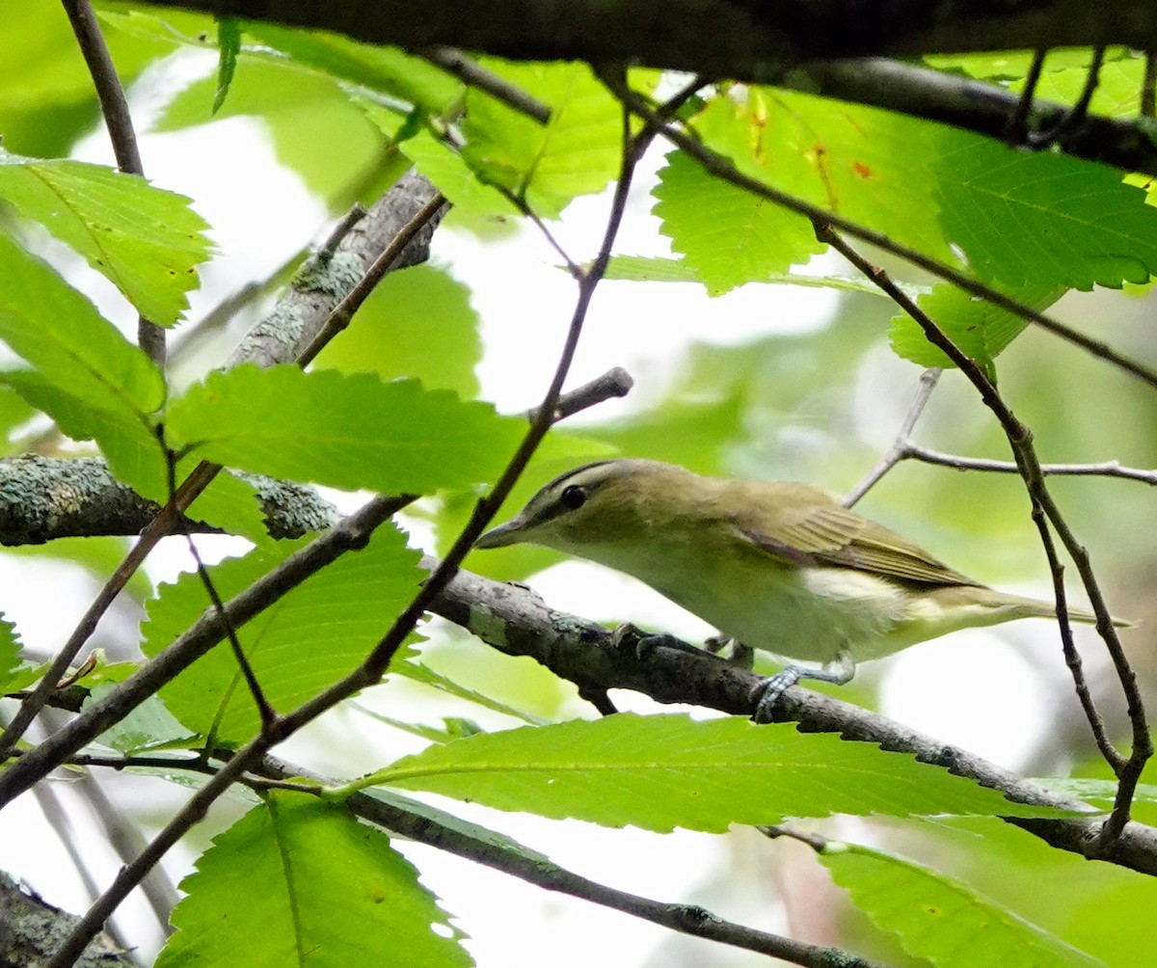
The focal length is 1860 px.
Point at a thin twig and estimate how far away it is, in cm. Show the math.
Location: (1070, 545)
Edges: (825, 226), (1126, 822)
Size in the image = sqrt((1126 - 825)^2 + (822 - 226)^2) = 668 px
Real size: about 14.3 cm
Depth = focal length * real size / size in the image = 1860 * 14.3 / 668 = 39.8 cm
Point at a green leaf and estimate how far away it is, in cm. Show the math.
Location: (684, 774)
Edges: (383, 769), (1049, 811)
Size in the image = sqrt((1049 - 383)^2 + (811 - 769)^2) = 667 px
Real size: about 12.5 cm
Depth = focal length * real size / size in the image = 1860 * 12.5 / 667 = 34.9 cm
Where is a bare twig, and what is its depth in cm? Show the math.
Location: (401, 620)
Edges: (62, 967), (652, 127)
Size in the image = sqrt((652 - 62)^2 + (967 - 127)^2) = 1026 px
Real size: about 17.0 cm
Depth = focal length * real size / size in the image = 1860 * 17.0 / 1026 = 30.8 cm
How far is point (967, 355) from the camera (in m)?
0.41
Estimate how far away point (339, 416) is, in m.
0.30
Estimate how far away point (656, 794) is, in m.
0.35
